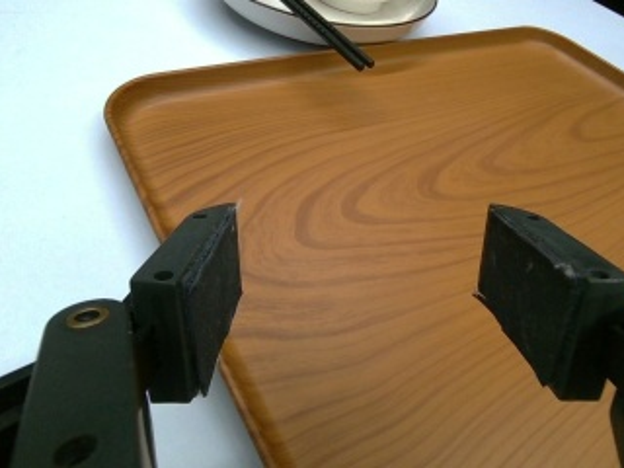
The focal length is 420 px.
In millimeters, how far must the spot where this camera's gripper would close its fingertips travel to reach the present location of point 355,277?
65

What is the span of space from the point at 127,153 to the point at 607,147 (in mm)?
294

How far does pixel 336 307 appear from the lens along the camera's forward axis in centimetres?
16.4

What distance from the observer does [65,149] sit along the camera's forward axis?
7.82 inches

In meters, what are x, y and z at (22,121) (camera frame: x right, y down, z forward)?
(-0.136, -0.053, 0.206)

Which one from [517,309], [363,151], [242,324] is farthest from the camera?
[363,151]

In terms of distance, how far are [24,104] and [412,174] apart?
0.646 ft

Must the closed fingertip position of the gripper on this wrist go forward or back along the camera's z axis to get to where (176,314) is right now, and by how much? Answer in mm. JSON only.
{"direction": "back", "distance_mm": 38}

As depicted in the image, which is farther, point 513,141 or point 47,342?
point 513,141

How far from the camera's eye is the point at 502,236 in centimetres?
9.0

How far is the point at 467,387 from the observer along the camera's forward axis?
0.494 ft

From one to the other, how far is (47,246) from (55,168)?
0.143 ft

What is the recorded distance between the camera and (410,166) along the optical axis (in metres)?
0.23

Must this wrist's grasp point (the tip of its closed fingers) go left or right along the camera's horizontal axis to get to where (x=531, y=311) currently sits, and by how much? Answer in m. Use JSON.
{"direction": "right", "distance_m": 0.027}

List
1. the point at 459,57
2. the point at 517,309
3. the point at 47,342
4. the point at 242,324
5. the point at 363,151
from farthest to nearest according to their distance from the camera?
the point at 459,57, the point at 363,151, the point at 242,324, the point at 517,309, the point at 47,342

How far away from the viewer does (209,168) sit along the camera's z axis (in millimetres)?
202

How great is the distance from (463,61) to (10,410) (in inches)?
13.44

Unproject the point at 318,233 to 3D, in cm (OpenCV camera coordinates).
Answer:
(0.3, 0.0, 18.6)

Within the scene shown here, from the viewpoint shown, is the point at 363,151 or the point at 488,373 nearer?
the point at 488,373

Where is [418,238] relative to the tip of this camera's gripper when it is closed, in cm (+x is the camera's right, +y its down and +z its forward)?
(3.3, 0.0, 8.2)

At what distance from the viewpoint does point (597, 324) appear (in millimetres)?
69

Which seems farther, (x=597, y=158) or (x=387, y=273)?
(x=597, y=158)

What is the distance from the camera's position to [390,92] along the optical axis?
0.27 m

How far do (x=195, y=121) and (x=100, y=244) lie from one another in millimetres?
85

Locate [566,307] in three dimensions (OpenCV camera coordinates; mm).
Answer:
(44, 13, 70)

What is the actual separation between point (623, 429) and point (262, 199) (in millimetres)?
156

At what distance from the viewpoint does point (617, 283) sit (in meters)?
0.07
